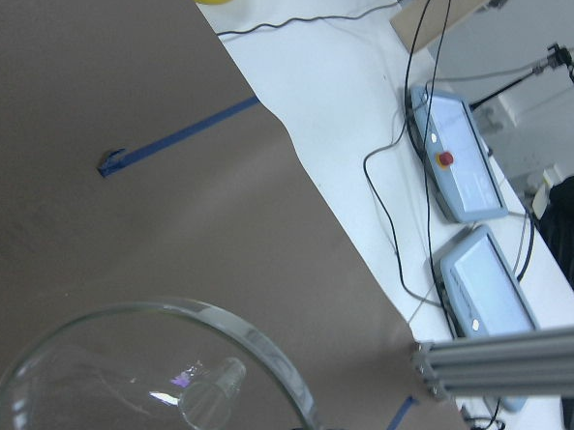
[INFO] the spot at pixel (33, 100) depth estimate: 38.9 centimetres
[INFO] the spot at pixel (312, 366) depth estimate: 46.9 centimetres
[INFO] the spot at pixel (533, 228) depth estimate: 106.9 centimetres
[INFO] the spot at pixel (43, 111) depth estimate: 39.1 centimetres
